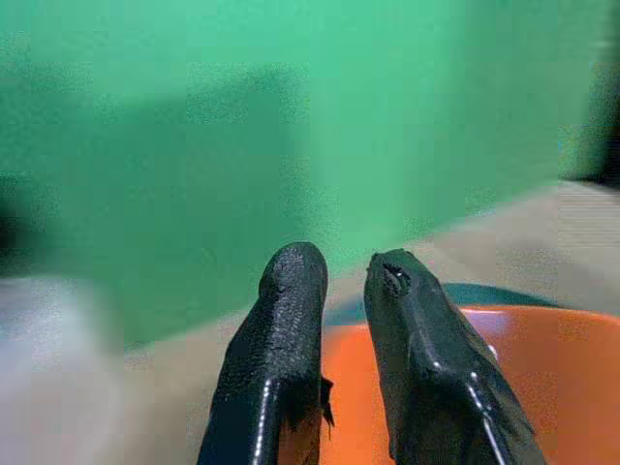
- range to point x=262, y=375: 2.4 inches
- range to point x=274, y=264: 3.4 inches
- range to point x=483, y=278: 15.1 inches
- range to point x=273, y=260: 3.7 inches
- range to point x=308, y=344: 2.5 inches
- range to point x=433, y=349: 2.4 inches
